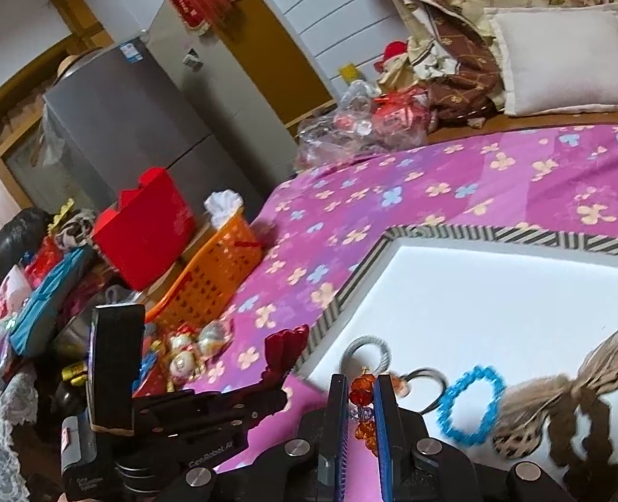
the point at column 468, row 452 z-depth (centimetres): 18
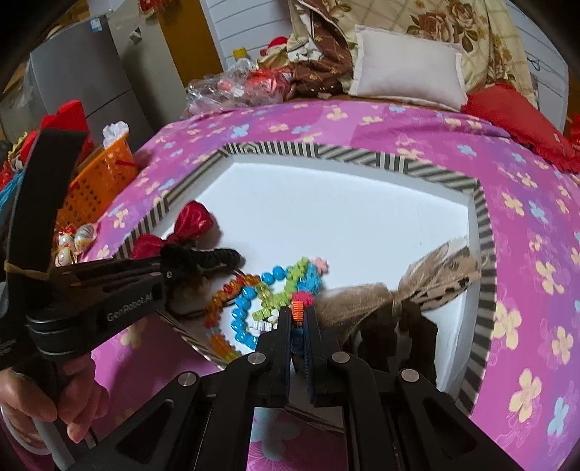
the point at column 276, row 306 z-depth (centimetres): 15
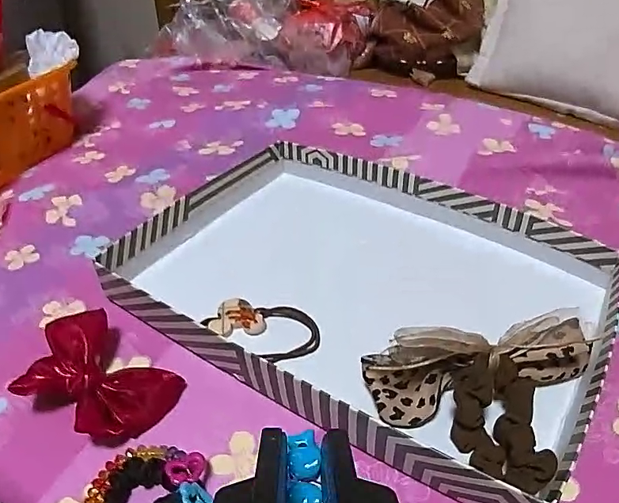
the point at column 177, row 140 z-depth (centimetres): 59
